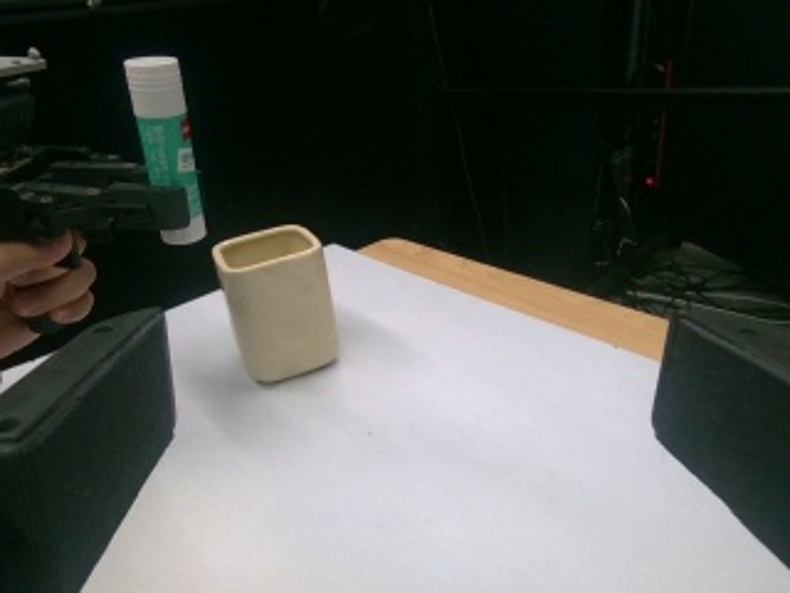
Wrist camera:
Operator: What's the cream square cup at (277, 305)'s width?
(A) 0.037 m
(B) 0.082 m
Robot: (B) 0.082 m
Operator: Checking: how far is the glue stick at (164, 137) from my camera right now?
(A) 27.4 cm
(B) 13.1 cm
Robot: (A) 27.4 cm
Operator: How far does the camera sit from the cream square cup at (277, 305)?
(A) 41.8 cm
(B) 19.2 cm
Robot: (A) 41.8 cm
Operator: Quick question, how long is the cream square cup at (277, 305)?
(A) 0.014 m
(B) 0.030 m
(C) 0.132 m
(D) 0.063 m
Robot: (C) 0.132 m
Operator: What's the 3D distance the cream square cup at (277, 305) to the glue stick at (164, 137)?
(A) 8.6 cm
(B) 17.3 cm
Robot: (B) 17.3 cm
